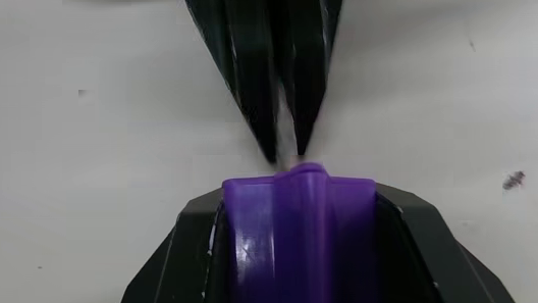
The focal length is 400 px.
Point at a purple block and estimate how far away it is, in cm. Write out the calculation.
Position in the image: (299, 253)
Endpoints: (231, 247), (374, 243)
Span in pixels = √((374 − 231)² + (247 − 243)²) = 143 px
Physical span ≈ 2.8 cm
Depth = focal length × physical span / span in pixels = 400 × 2.8 / 143 = 7.8 cm
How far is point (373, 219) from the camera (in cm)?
8.0
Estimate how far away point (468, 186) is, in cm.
10.5
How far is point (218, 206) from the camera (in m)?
0.080
